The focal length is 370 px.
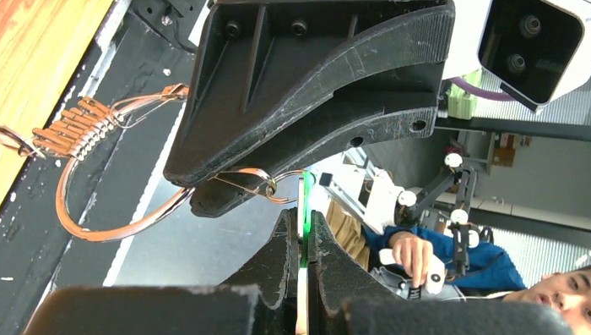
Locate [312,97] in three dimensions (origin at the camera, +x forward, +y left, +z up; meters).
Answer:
(0.138, -0.007, 0.026)

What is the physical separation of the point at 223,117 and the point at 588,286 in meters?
1.039

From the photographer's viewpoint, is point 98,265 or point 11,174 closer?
point 11,174

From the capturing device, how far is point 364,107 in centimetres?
16.6

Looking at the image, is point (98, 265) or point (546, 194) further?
point (546, 194)

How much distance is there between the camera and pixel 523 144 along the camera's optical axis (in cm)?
402.8

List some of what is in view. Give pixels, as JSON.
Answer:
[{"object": "thin silver wire keyring", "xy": [105, 237]}]

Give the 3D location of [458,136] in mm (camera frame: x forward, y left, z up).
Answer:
(4405, -2004, 377)

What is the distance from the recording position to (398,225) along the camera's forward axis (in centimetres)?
101.1

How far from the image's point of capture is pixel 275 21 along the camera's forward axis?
152 mm

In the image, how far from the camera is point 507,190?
402.1cm

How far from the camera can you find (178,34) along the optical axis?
42.0 cm

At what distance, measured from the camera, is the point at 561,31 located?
5.29 inches

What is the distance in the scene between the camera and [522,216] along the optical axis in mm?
3897

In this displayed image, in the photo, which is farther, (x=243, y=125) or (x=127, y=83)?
(x=127, y=83)

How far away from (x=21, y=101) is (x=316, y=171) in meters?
0.515

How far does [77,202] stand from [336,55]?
326 millimetres

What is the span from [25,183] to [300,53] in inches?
11.61
